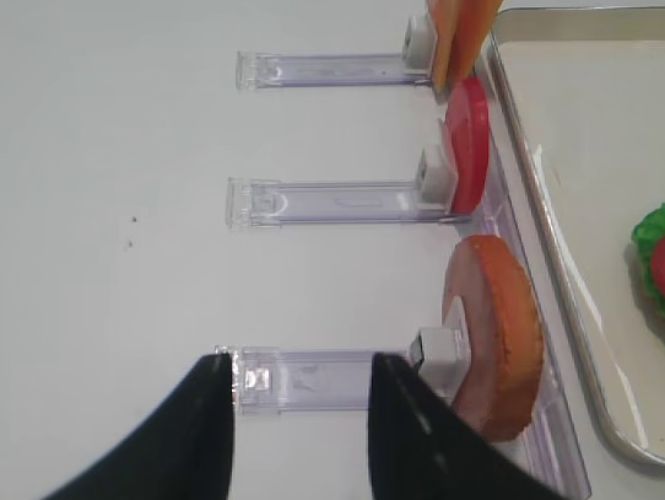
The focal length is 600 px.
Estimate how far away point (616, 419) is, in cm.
31.8
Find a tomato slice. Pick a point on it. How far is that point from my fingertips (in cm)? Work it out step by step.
Where the fingertips would meet: at (302, 378), depth ≈ 12.1 cm
Tomato slice: at (469, 112), depth ≈ 34.4 cm
Forward = object depth − fingertip depth = 34.4 − 12.1 = 22.3 cm
Right of the fingertips ≈ 9.7 cm
Down from the fingertips ≈ -10.0 cm
Distance = √(forward² + right² + down²) = √(22.3² + 9.7² + (-10.0)²) = 26.3 cm
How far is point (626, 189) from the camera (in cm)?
40.6
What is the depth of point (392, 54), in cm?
49.3
